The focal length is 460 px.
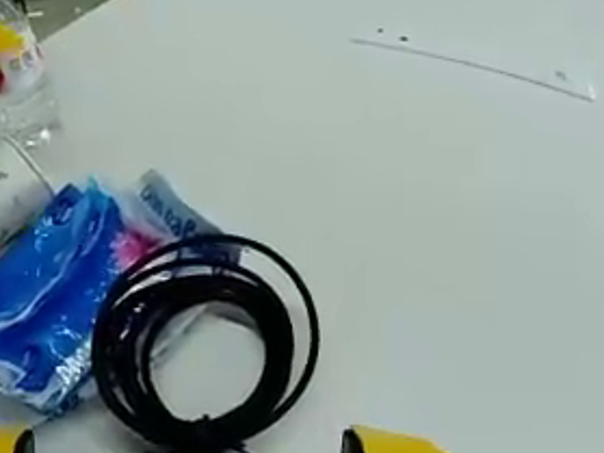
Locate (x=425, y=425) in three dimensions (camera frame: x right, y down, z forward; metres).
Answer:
(0.066, 0.096, 0.207)

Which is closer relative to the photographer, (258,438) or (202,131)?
(258,438)

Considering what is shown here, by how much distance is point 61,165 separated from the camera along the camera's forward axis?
350mm

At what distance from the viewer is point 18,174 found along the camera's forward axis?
0.261 metres

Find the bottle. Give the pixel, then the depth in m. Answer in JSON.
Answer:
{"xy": [16, 70], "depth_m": 0.316}

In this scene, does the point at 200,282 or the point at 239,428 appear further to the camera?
the point at 200,282

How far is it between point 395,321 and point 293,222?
9.6cm

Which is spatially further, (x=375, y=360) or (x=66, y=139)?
(x=66, y=139)

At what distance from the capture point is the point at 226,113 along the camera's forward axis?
1.292 feet

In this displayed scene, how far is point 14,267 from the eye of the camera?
248mm

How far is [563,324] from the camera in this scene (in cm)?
24.4

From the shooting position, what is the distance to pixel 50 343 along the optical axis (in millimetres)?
208

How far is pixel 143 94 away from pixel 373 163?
24.3 cm

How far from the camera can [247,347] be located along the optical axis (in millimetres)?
237

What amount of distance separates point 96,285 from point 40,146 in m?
0.211

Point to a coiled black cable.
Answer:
[208, 345]

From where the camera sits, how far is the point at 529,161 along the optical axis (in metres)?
0.347

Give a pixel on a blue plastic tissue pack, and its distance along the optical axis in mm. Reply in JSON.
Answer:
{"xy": [37, 295], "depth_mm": 214}

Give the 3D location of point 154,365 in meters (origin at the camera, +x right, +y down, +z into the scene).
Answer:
(-0.076, 0.074, 0.226)

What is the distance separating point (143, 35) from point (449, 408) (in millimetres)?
550
